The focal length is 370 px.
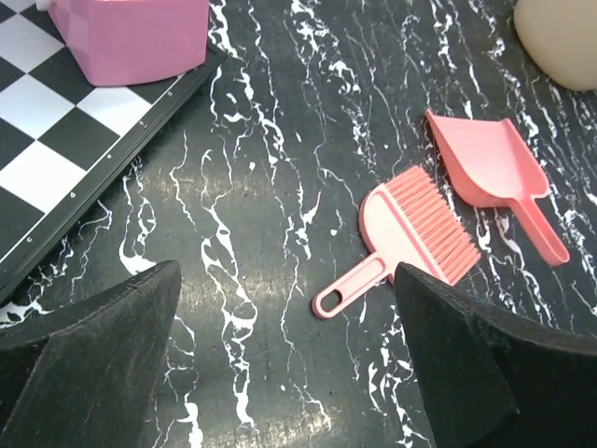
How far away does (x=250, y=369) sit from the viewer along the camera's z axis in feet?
0.834

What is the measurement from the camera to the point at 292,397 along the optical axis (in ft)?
0.851

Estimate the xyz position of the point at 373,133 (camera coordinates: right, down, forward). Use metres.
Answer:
(0.086, -0.098, 0.383)

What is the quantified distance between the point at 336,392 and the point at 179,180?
0.200m

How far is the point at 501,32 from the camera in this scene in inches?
22.95

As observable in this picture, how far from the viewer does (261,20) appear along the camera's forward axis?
37.4cm

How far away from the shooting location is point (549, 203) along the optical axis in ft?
1.548

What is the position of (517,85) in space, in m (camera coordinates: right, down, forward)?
(0.340, -0.213, 0.543)

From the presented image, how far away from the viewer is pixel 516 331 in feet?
0.258

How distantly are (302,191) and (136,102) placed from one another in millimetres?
148

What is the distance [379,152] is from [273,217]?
146 millimetres

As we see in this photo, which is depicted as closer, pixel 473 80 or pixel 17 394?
pixel 17 394

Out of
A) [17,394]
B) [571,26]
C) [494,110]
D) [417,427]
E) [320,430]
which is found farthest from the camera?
[571,26]

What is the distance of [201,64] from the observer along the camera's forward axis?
0.299m

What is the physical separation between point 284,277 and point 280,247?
24 mm

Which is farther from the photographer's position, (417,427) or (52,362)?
(417,427)

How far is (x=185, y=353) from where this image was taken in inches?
9.50

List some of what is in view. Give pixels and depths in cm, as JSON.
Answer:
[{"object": "dustpan", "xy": [485, 168], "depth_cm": 43.3}, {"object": "brush", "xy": [415, 234], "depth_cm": 34.8}, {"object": "table", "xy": [262, 140], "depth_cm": 32.4}]
